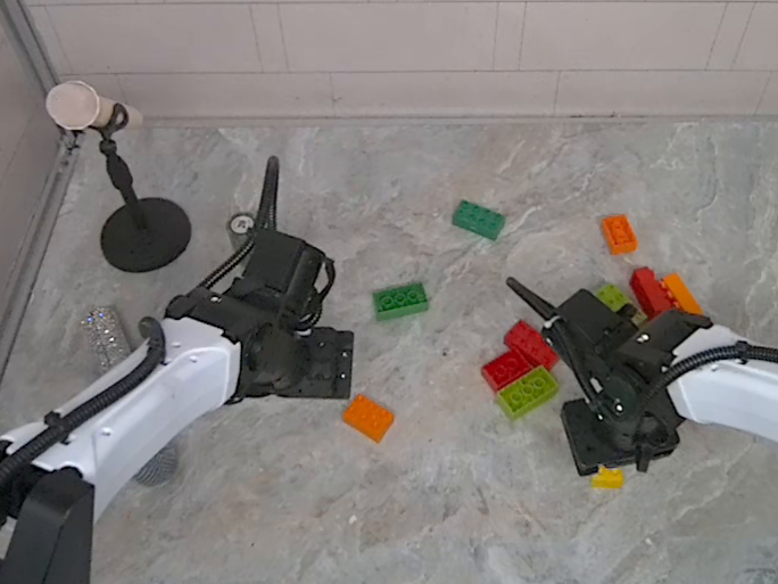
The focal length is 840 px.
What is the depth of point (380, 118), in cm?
124.7
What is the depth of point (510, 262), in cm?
105.9
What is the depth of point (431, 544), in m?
0.840
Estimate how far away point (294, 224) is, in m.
1.092
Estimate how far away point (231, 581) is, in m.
0.815
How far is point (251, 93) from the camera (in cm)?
120.9
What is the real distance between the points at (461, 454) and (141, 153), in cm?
61.4
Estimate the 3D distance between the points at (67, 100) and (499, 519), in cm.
60.4
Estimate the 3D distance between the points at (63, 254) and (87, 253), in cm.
3.0
